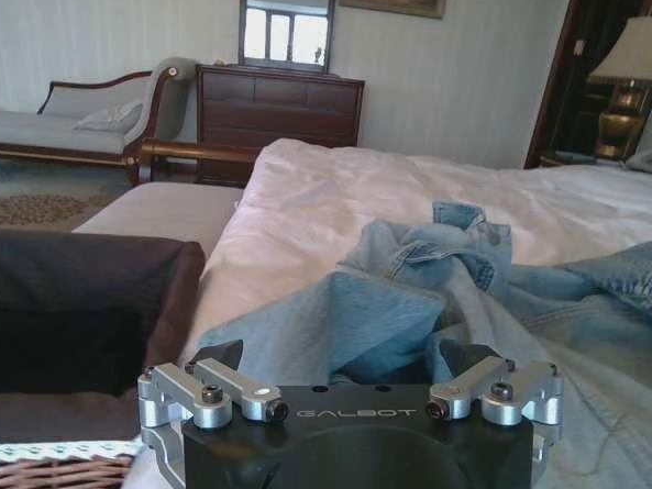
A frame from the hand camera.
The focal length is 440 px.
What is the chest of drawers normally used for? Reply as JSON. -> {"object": "chest of drawers", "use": "storing clothes and other items"}
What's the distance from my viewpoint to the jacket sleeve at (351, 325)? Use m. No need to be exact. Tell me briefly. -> 0.3 m or so.
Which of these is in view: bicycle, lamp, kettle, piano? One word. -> Lamp
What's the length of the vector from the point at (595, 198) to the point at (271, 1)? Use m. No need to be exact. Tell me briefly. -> Estimated: 2.8 m.
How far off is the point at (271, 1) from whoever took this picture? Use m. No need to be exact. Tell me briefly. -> Estimated at 3.2 m.
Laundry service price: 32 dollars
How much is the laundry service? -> The laundry service costs 32 dollars.
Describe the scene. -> A robot gripper is held over a bed with white bedding, where a light blue denim garment lies crumpled. A dark fabric-lined basket is on the left. Behind the bed are a chaise longue, a wooden chest of drawers with a mirror above it, and a lamp on the right.
